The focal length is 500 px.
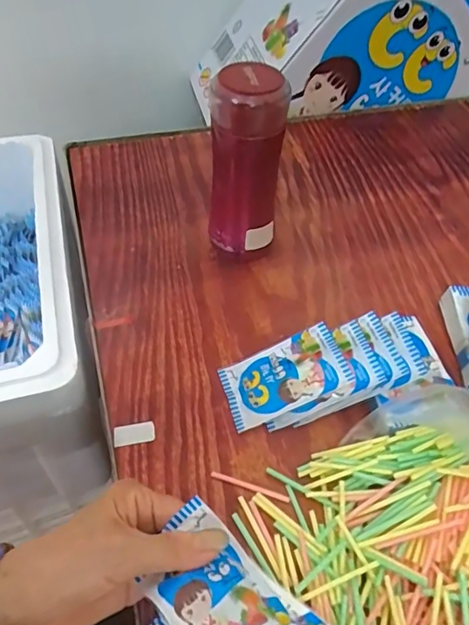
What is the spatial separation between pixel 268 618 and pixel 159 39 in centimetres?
72.6

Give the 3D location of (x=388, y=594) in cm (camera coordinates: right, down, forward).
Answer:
(10.1, 18.5, 32.5)

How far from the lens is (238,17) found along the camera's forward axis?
78.7cm

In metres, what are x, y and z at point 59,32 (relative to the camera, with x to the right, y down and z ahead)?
(-0.194, -0.311, 0.553)

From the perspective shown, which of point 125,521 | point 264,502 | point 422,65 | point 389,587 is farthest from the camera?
point 422,65

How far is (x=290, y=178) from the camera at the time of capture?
2.087ft

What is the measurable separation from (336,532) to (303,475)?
0.047 m

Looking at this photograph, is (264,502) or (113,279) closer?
(264,502)

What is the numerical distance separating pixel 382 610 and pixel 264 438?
142 millimetres

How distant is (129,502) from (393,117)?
2.258 feet

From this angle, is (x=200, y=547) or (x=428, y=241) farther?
(x=428, y=241)

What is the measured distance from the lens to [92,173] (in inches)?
24.61

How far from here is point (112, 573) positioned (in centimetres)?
26.5

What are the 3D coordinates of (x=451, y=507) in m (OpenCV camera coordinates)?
(0.151, 0.136, 0.348)

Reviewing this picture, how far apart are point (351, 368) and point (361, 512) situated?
109 mm

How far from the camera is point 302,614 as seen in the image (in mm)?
314

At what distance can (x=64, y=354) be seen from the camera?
0.433m

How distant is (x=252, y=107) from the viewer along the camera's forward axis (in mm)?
407

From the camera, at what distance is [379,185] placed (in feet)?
2.078

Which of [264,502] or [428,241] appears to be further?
[428,241]

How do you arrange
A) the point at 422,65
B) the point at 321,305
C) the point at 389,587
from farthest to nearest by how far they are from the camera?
1. the point at 422,65
2. the point at 321,305
3. the point at 389,587

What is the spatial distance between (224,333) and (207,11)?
522mm

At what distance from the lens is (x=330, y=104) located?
0.748 meters
